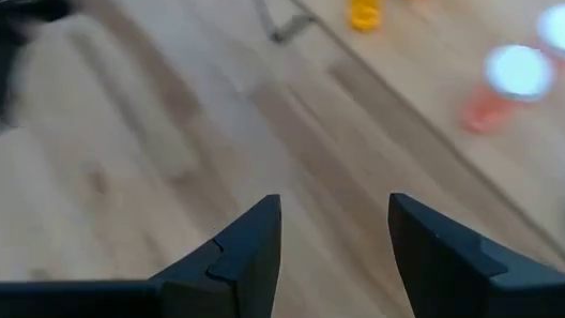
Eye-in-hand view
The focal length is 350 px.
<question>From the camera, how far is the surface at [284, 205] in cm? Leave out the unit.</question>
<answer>36.6</answer>
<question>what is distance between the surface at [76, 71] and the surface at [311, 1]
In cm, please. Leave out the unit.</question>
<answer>31.3</answer>
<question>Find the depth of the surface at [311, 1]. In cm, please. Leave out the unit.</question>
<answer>42.1</answer>
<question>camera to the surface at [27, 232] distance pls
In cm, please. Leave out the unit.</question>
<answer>41.3</answer>
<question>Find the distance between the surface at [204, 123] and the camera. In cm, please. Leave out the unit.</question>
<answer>40.6</answer>
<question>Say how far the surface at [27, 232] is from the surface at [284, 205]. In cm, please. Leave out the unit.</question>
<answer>29.5</answer>
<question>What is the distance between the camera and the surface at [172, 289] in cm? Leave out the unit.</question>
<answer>3.9</answer>
